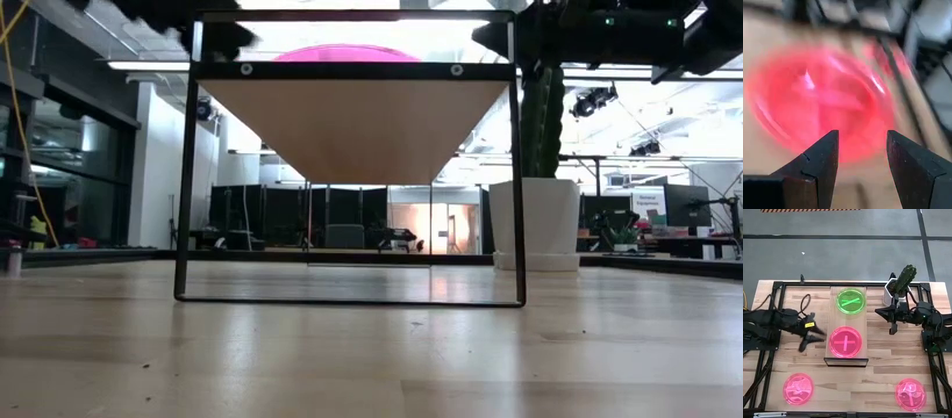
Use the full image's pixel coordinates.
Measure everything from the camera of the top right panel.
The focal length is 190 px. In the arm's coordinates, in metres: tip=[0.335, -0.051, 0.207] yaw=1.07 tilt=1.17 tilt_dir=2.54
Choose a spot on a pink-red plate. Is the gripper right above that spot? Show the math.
Pink-red plate: at (818, 99)
Going straight down, the gripper lands at: (840, 190)
Gap right in the picture ≈ -0.032 m
Gap up in the picture ≈ 0.101 m
Picture right, in the arm's axes = (cos(yaw), sin(yaw)) = (cos(1.07), sin(1.07)) = (0.480, 0.877)
Picture up, in the arm's axes = (-sin(yaw), cos(yaw)) = (-0.877, 0.480)
Move = gap right * picture right + gap up * picture up = -0.032 * (0.480, 0.877) + 0.101 * (-0.877, 0.480) = (-0.104, 0.020) m
Goal = tip + move = (0.335, -0.051) + (-0.104, 0.020) = (0.231, -0.031) m
Length of the move = sqrt((-0.104)^2 + 0.020^2) = 0.106 m
Lined up (within 0.02 m)? 0.106 >= 0.02, so no
